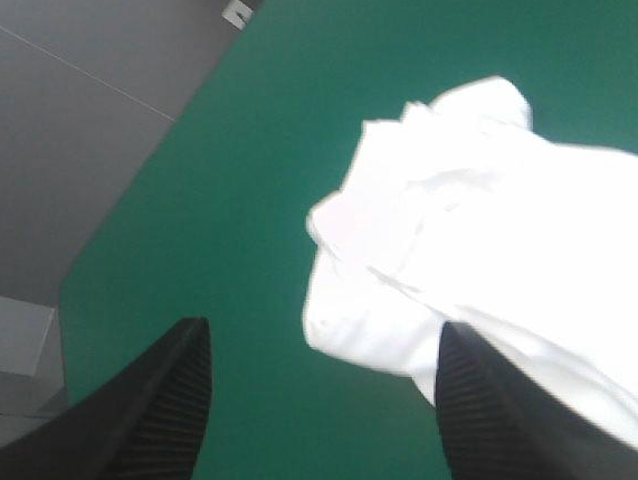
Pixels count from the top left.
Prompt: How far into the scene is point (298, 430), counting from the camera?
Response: The depth is 34.9 centimetres.

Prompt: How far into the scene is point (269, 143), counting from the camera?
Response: The depth is 47.4 centimetres.

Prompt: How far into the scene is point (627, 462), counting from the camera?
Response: The depth is 7.2 centimetres.

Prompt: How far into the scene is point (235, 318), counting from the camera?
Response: The depth is 43.3 centimetres.

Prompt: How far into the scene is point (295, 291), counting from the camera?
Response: The depth is 39.1 centimetres.

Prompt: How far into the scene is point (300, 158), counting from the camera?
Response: The depth is 43.4 centimetres.

